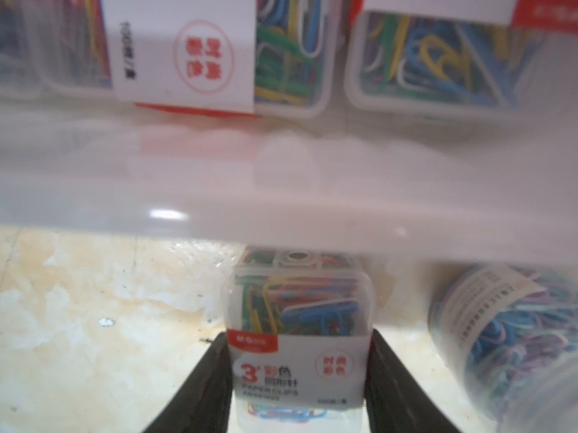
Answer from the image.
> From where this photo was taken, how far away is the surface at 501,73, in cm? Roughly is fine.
6 centimeters
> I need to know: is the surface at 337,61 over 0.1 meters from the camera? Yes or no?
no
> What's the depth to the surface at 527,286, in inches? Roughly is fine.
3 inches
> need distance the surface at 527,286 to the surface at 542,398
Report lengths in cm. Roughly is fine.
3 centimeters
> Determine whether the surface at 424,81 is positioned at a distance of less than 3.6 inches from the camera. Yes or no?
yes
